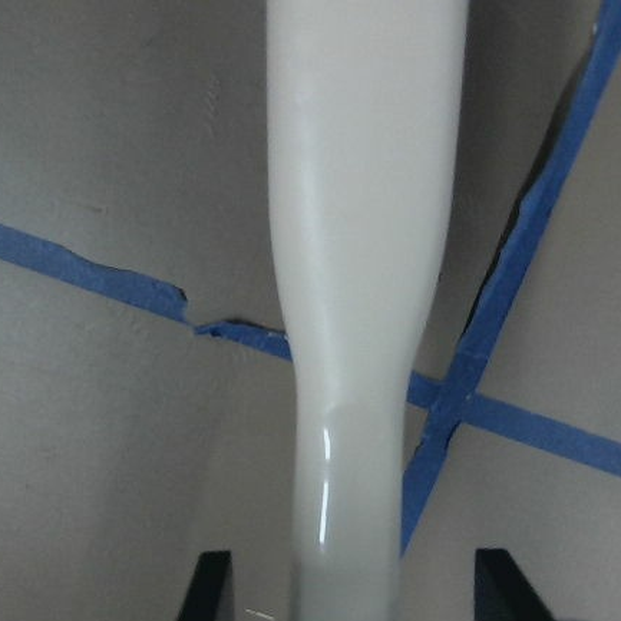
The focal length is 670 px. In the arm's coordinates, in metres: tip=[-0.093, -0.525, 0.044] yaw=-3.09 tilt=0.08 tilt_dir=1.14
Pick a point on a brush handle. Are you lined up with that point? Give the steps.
Brush handle: pixel (363, 72)
Going straight down, the gripper lands at: (353, 586)
Error right in the picture ≈ 0.004 m
Error up in the picture ≈ 0.115 m
Picture right, in the arm's axes = (cos(yaw), sin(yaw)) = (cos(-3.09), sin(-3.09)) = (-0.999, -0.052)
Picture up, in the arm's axes = (-sin(yaw), cos(yaw)) = (0.052, -0.999)
Move = error right × picture right + error up × picture up = 0.004 × (-0.999, -0.052) + 0.115 × (0.052, -0.999) = (0.002, -0.115) m
Target = tip + move = (-0.093, -0.525) + (0.002, -0.115) = (-0.091, -0.640) m
Distance to move = √(0.002² + (-0.115)²) = 0.115 m
Lined up (within 0.02 m)? 0.115 ≥ 0.02, so no
